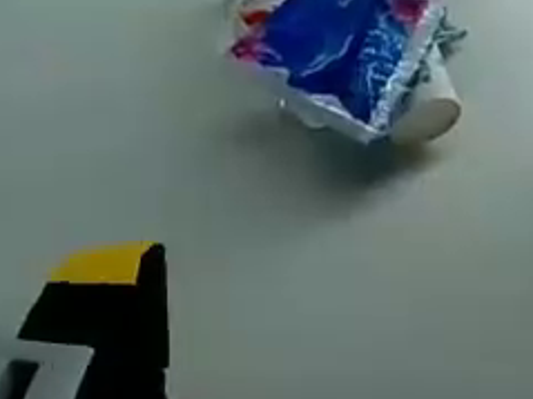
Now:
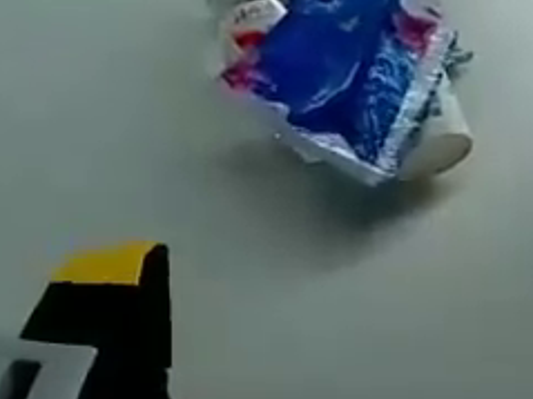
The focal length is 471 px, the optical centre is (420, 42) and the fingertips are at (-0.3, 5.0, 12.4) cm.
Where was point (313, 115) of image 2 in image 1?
[311, 78]
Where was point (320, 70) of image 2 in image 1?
[318, 41]
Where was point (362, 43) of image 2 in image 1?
[356, 18]
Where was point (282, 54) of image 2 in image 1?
[286, 29]
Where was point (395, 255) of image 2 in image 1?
[391, 213]
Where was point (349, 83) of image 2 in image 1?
[344, 52]
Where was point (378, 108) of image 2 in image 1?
[371, 75]
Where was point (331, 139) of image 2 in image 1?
[326, 98]
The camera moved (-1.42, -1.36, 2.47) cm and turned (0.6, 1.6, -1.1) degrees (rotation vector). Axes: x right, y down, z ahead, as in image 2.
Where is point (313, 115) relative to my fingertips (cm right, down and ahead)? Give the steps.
In image 1: (311, 78)
Lens distortion: small
With the camera's turn undone = (311, 78) rotated by (-0.6, -1.6, 1.1) degrees = (296, 81)
Parallax in y = 81 − 115 = -34 px
Pixels from centre = 81 − 42 = 39 px
Depth = (focal length × move down − pixels from centre × move ahead) ÷ parallax = (471 × (-1.36) − 39 × 2.47) ÷ (-34) = (-640.56 − 96.33) ÷ (-34) = -736.89 ÷ (-34) = 21.7 cm
Right of the camera ≈ -5.1 cm
Down from the camera ≈ 3.4 cm
From the fingertips = (right, down, depth) − fingertips = (-5.1, 3.4, 21.7) − (-0.3, 5.0, 12.4) = (-4.8, -1.6, 9.3) cm
Would the fingertips close on that exact spot? no
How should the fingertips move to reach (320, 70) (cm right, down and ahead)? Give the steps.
In image 1: (318, 41)
Lens distortion: small
With the camera's turn undone = (318, 41) rotated by (-0.6, -1.6, 1.1) degrees = (304, 44)
Parallax in y = 44 − 70 = -26 px
Pixels from centre = 44 − 42 = 2 px
Depth = (focal length × move down − pixels from centre × move ahead) ÷ parallax = (471 × (-1.36) − 2 × 2.47) ÷ (-26) = (-640.56 − 4.94) ÷ (-26) = -645.5 ÷ (-26) = 24.8 cm
Right of the camera = (x − centre x) × depth ÷ focal length = (320 − 420) × 24.8 ÷ 471 = -5.3 cm
Down from the camera = (y − centre y) × depth ÷ focal length = (70 − 42) × 24.8 ÷ 471 = 1.5 cm
From the fingertips = (right, down, depth) − fingertips = (-5.3, 1.5, 24.8) − (-0.3, 5.0, 12.4) = (-5.0, -3.5, 12.4) cm
Would the fingertips close on that exact spot? no
